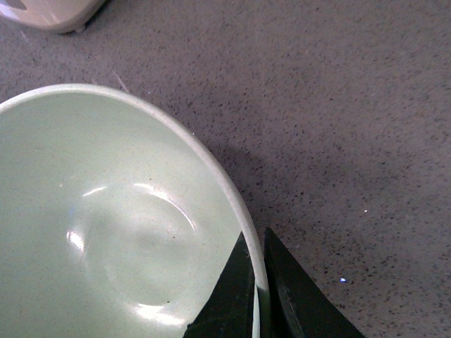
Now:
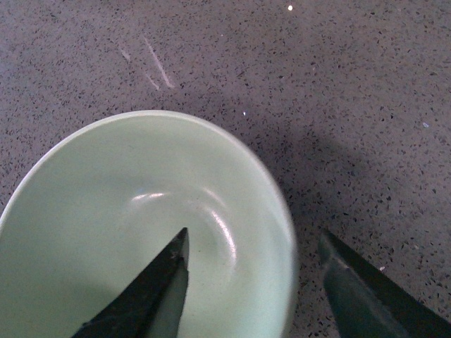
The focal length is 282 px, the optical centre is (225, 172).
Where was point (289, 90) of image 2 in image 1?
[227, 115]
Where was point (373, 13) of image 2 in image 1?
[288, 55]
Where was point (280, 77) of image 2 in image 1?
[220, 105]
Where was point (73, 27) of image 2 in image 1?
[52, 69]
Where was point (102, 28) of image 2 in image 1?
[77, 70]
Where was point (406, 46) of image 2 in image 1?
[311, 79]
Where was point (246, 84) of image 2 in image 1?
[194, 112]
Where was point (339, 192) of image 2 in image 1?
[265, 191]
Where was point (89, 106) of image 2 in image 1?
hidden
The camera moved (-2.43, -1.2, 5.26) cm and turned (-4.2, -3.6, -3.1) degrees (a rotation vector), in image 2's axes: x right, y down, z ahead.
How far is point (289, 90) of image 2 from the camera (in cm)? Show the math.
In image 1: (227, 115)
Lens distortion: small
With the camera's turn undone = (227, 115) rotated by (4.2, 3.6, 3.1) degrees = (249, 94)
Shift in x = 249 - 289 = -40 px
Pixels from centre = 249 - 225 = 24 px
Depth = (focal length · move right - pixels from centre · move ahead) / shift = (282 · (-2.43) - 24 · 5.26) / (-40) = (-685.26 - 126.24) / (-40) = -811.5 / (-40) = 20.3 cm
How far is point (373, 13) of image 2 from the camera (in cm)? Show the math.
In image 1: (288, 55)
Lens distortion: small
With the camera's turn undone = (288, 55) rotated by (4.2, 3.6, 3.1) degrees = (317, 32)
Shift in x = 317 - 373 = -56 px
Pixels from centre = 317 - 225 = 92 px
Depth = (focal length · move right - pixels from centre · move ahead) / shift = (282 · (-2.43) - 92 · 5.26) / (-56) = (-685.26 - 483.92) / (-56) = -1169.18 / (-56) = 20.9 cm
